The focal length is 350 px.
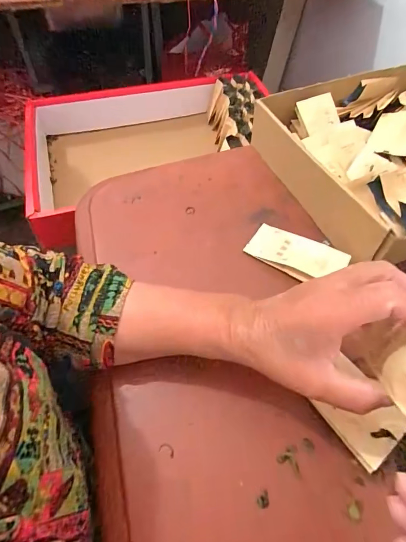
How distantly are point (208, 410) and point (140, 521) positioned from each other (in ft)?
0.29

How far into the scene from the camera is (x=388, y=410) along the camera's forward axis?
12.54 inches

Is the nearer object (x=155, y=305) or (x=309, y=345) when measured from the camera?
(x=309, y=345)

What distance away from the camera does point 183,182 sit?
483 mm

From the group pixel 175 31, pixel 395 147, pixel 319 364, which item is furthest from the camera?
pixel 175 31

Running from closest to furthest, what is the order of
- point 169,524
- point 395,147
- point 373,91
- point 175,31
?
point 169,524 → point 395,147 → point 373,91 → point 175,31

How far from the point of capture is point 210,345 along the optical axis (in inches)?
11.81

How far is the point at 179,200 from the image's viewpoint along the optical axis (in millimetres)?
464

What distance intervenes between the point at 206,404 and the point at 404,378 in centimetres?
17.1

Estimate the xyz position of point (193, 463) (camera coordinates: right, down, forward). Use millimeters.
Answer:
(-6, 145, 330)

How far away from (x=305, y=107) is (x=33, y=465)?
0.49m

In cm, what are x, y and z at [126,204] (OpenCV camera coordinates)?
(-10.1, -9.5, 46.1)

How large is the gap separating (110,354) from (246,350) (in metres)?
0.12

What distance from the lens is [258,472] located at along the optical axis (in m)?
0.32

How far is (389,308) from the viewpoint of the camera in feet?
0.77

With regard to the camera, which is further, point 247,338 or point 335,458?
point 335,458

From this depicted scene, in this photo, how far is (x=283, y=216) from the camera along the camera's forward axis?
1.447 feet

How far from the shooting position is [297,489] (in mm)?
315

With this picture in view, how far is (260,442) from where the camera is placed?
0.33 meters

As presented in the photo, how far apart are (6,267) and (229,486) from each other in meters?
0.24

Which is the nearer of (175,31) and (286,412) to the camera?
(286,412)

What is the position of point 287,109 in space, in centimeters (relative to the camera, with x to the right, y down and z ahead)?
(12.9, -24.7, 48.1)

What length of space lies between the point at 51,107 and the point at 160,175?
0.38 m
